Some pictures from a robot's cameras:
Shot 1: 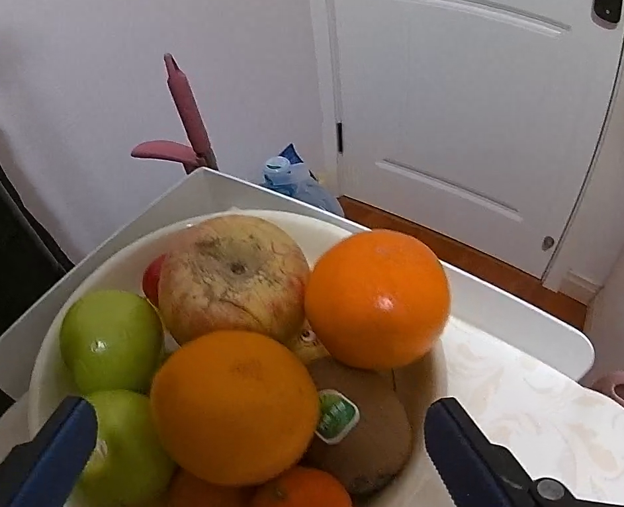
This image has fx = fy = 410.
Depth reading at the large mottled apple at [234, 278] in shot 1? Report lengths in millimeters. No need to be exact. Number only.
165

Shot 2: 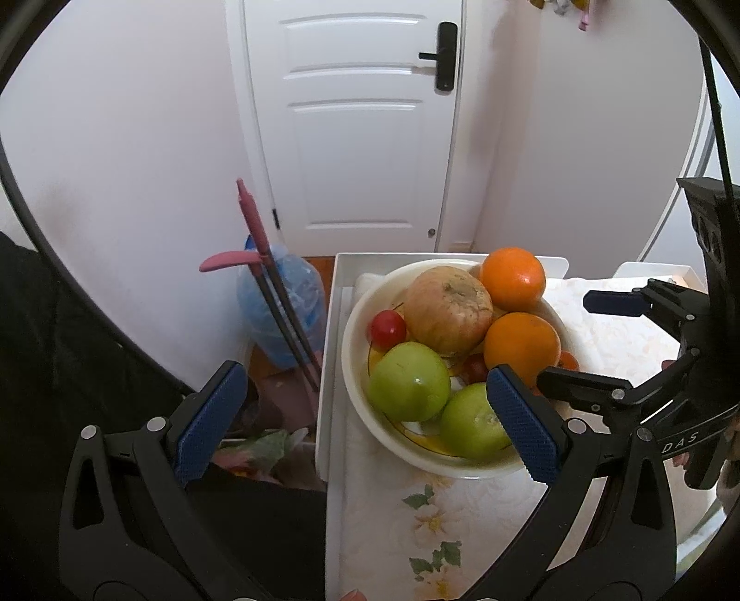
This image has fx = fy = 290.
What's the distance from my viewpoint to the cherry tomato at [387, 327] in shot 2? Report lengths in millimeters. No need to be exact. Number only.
222

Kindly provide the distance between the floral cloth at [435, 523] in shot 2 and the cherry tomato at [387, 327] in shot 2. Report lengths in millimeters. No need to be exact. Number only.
158

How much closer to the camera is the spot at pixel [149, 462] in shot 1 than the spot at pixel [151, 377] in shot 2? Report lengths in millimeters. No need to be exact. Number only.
163

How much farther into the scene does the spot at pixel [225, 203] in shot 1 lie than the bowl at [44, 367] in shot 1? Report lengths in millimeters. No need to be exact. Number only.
108

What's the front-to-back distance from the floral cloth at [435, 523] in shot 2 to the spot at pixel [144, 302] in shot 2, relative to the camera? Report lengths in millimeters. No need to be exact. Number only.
341

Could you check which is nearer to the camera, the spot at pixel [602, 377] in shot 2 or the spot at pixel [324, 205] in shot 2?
spot at pixel [602, 377] in shot 2

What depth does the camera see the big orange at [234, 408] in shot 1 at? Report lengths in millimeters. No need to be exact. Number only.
117

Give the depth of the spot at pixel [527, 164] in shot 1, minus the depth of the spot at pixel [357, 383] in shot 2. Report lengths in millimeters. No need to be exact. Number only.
780

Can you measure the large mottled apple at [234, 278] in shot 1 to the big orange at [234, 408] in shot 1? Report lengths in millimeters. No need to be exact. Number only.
61

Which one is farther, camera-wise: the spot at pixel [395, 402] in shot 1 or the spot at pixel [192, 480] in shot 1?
spot at pixel [395, 402] in shot 1

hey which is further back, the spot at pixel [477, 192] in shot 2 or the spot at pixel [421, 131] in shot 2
spot at pixel [477, 192] in shot 2

